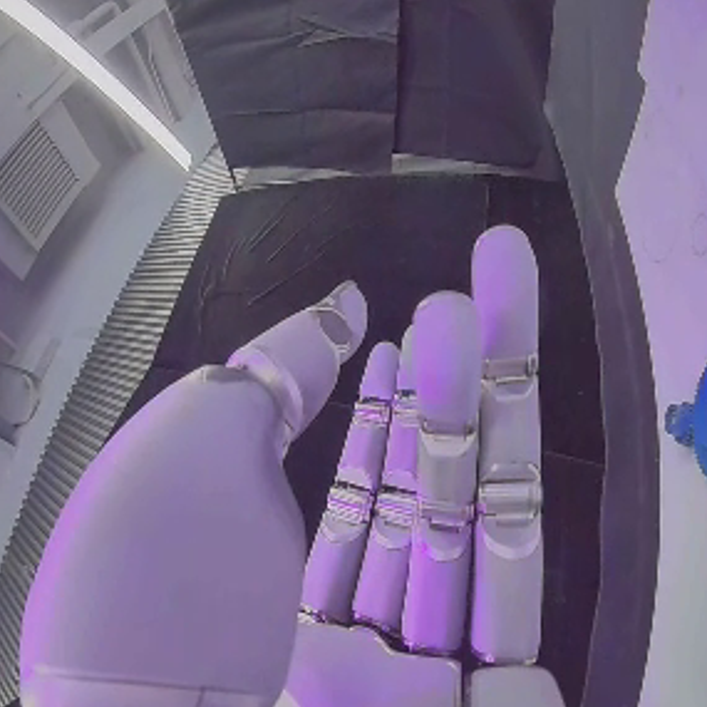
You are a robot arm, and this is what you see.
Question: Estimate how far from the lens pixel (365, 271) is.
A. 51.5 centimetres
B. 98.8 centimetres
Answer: B

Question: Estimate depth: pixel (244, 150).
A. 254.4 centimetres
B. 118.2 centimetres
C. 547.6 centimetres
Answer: B

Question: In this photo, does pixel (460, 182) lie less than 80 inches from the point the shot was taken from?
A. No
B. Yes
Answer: B

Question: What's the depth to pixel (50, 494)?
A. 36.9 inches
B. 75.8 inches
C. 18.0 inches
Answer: A

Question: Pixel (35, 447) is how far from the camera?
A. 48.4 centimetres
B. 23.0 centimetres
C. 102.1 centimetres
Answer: C

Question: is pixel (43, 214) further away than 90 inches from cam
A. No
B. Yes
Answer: A

